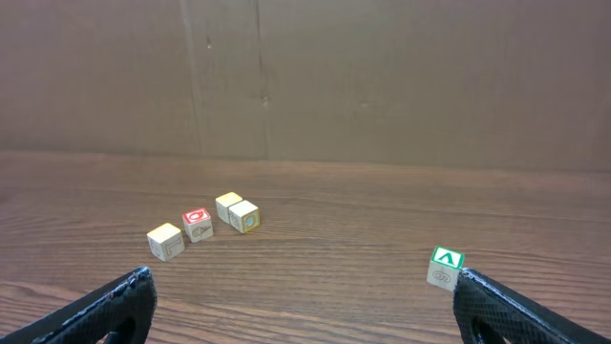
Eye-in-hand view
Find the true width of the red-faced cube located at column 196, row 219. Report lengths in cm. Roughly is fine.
about 3 centimeters
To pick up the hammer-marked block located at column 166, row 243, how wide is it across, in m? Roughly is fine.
about 0.04 meters
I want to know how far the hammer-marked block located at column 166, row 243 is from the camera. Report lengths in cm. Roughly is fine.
about 37 centimeters
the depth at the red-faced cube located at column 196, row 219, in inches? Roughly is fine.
about 16 inches
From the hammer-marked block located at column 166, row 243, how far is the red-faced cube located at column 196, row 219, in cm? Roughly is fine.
about 5 centimeters
